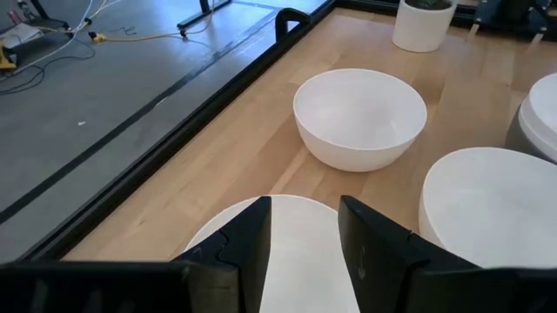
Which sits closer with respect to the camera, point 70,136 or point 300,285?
point 300,285

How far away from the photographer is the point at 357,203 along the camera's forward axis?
9.7 centimetres

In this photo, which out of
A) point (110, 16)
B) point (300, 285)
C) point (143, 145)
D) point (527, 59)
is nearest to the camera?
point (300, 285)

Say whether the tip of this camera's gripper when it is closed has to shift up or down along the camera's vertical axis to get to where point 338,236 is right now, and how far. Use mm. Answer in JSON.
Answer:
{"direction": "down", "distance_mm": 51}

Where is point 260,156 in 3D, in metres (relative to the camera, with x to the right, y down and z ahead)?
(-0.027, -0.004, 0.377)

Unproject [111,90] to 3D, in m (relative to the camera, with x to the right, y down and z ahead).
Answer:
(-1.255, -0.509, 2.070)

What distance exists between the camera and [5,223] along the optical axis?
132.5 cm

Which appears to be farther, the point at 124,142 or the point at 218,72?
the point at 218,72

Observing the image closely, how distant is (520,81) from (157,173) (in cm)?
59.0

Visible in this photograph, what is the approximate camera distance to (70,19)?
2902mm

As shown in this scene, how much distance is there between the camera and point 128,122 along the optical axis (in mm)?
1820

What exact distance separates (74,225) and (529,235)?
467 millimetres

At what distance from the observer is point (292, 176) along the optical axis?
35.2cm

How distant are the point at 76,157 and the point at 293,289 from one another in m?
1.809

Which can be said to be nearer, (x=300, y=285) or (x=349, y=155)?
(x=300, y=285)

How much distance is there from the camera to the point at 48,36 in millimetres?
2712

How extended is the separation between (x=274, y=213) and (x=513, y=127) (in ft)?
0.995

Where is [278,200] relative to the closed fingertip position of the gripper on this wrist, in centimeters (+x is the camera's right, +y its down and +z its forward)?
(-1.2, 2.0, 16.2)

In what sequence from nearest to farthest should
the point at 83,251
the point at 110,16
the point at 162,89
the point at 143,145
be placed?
1. the point at 83,251
2. the point at 143,145
3. the point at 162,89
4. the point at 110,16

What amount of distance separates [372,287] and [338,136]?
1.081 feet

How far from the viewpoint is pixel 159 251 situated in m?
0.292

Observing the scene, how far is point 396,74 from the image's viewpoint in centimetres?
49.6

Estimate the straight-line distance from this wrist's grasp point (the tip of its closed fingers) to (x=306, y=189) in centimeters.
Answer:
23.0

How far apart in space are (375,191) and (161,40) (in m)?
2.805

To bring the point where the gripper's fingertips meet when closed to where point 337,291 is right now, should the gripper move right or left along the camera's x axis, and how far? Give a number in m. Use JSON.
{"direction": "right", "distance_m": 0.042}

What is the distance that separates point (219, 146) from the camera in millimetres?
391

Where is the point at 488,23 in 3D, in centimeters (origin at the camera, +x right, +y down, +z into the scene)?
(42.2, -27.6, 56.6)
